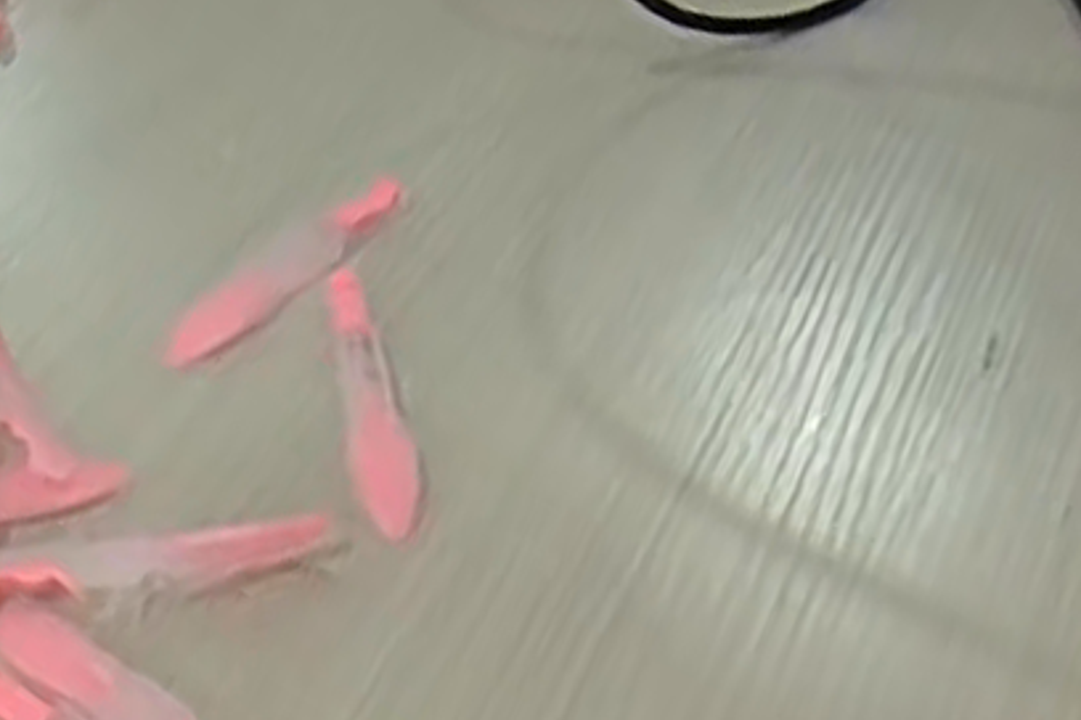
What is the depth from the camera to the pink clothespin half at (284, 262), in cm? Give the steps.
Edges: (163, 361), (399, 184)
Actual span parallel to the image plane ≈ 7.5 cm
Span in the image = √((399 - 163)² + (361 - 184)²) = 295 px
Focal length ≈ 1730 px
Distance from the camera = focal length × actual span / span in the image = 1730 × 7.5 / 295 = 44.0 cm
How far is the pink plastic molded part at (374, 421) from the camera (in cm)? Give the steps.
Edges: (328, 277), (406, 537)
Actual span parallel to the image plane ≈ 6.3 cm
Span in the image = √((406 - 328)² + (537 - 277)²) = 271 px
Distance from the camera = focal length × actual span / span in the image = 1730 × 6.3 / 271 = 40.2 cm
